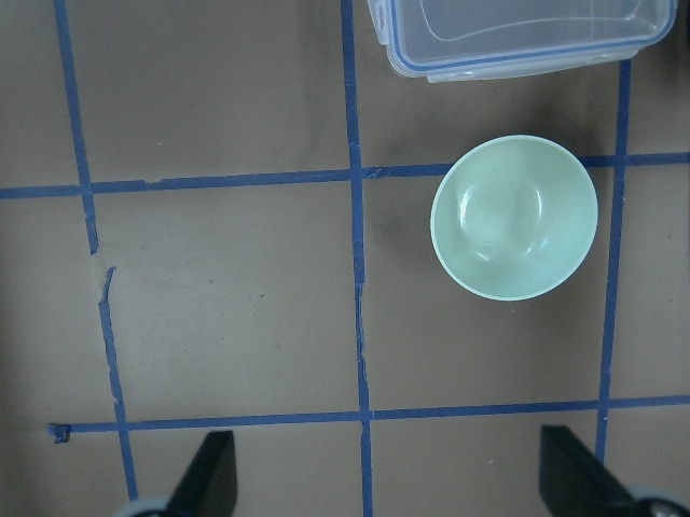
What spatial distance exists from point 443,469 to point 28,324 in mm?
439

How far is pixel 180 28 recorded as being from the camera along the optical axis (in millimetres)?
429

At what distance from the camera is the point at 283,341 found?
0.490 m

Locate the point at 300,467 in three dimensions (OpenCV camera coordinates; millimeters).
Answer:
(-49, 217, 519)

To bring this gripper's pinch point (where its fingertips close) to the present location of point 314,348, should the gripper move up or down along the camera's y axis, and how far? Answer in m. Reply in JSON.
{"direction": "down", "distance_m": 0.030}

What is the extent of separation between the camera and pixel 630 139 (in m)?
0.448

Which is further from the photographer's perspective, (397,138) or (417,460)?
(417,460)

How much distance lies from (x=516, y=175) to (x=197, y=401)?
0.376 m

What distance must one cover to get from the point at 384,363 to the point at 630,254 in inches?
10.01

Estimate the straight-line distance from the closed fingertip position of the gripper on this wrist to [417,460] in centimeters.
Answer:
39.2

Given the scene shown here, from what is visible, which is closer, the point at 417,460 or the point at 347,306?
the point at 347,306

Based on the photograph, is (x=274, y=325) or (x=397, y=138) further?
(x=274, y=325)

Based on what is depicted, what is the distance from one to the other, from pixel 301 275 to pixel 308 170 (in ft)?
0.322

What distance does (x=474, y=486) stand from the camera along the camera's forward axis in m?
0.523

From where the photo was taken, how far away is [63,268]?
1.553 feet

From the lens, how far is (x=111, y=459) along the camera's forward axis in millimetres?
518

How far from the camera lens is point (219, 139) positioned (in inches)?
17.65

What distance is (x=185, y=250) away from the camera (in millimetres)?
470

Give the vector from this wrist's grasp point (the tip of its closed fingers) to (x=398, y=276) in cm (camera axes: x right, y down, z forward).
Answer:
(3.7, -4.1, 31.6)

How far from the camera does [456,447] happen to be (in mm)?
514

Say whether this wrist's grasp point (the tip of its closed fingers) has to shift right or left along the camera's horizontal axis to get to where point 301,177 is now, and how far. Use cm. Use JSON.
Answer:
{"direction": "left", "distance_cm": 5.3}

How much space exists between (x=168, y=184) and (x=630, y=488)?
1.831 feet

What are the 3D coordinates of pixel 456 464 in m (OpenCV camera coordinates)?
(0.113, 0.213, 0.518)

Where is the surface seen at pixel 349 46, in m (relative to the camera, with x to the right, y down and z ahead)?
(0.002, -0.183, 0.432)

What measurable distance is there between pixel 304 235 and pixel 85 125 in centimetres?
21.7
